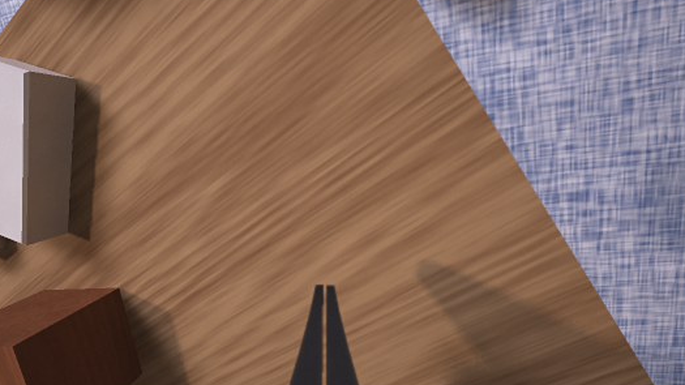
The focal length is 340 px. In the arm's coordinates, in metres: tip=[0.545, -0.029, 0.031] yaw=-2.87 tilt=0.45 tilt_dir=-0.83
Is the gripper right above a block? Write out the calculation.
Block: pixel (16, 146)
Going straight down, the gripper lands at: (349, 241)
Gap right in the picture ≈ -0.156 m
Gap up in the picture ≈ 0.042 m
Picture right, in the arm's axes = (cos(yaw), sin(yaw)) = (cos(-2.87), sin(-2.87)) = (-0.963, -0.268)
Picture up, in the arm's axes = (-sin(yaw), cos(yaw)) = (0.268, -0.963)
Move = gap right · picture right + gap up · picture up = -0.156 · (-0.963, -0.268) + 0.042 · (0.268, -0.963) = (0.161, 0.001) m
New position = tip + move = (0.545, -0.029) + (0.161, 0.001) = (0.706, -0.028) m
Distance to move = √(0.161² + 0.001²) = 0.161 m
Lined up (within 0.02 m)? 0.161 ≥ 0.02, so no
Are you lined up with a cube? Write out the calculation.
Cube: pixel (35, 368)
Going straight down, the gripper lands at: (349, 241)
Gap right in the picture ≈ -0.134 m
Gap up in the picture ≈ -0.055 m
Picture right, in the arm's axes = (cos(yaw), sin(yaw)) = (cos(-2.87), sin(-2.87)) = (-0.963, -0.268)
Picture up, in the arm's axes = (-sin(yaw), cos(yaw)) = (0.268, -0.963)
Move = gap right · picture right + gap up · picture up = -0.134 · (-0.963, -0.268) + (-0.055) · (0.268, -0.963) = (0.114, 0.089) m
New position = tip + move = (0.545, -0.029) + (0.114, 0.089) = (0.659, 0.060) m
Distance to move = √(0.114² + 0.089²) = 0.145 m
Lined up (within 0.02 m)? 0.145 ≥ 0.02, so no
